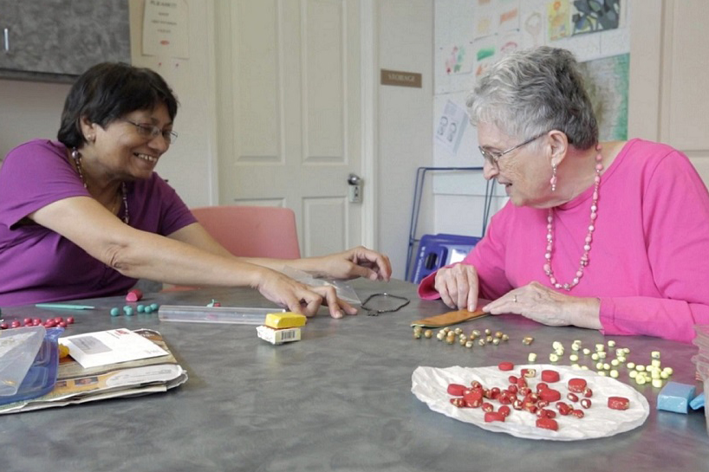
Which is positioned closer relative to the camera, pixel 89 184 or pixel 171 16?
pixel 89 184

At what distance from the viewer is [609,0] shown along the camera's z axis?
321cm

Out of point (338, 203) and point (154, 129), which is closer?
point (154, 129)

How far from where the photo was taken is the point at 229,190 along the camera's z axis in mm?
3572

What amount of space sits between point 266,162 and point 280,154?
0.35 feet

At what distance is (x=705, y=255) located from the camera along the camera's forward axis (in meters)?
1.23

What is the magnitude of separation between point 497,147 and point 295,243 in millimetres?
1054

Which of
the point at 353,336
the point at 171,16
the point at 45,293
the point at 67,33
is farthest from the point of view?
the point at 171,16

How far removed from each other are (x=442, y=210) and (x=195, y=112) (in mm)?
1807

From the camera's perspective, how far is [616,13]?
3.17m

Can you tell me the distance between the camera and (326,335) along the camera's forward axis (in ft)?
3.91

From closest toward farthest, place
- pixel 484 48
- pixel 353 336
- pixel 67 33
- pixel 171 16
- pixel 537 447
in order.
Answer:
pixel 537 447 → pixel 353 336 → pixel 67 33 → pixel 171 16 → pixel 484 48

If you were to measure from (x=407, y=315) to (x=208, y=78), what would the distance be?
2378 millimetres

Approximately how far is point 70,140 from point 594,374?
4.90 ft

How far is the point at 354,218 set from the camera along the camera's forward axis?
13.4 ft

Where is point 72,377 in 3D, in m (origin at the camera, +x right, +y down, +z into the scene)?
(-0.38, 0.19, 0.87)

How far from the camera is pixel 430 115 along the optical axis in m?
4.31

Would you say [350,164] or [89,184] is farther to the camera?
[350,164]

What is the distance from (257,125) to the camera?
3.66 metres

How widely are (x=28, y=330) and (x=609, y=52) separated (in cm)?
305

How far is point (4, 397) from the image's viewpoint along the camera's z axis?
30.8 inches

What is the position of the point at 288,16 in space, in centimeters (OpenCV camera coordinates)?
(-38, -126, 370)

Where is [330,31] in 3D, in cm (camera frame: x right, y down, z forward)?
(-14, -123, 388)
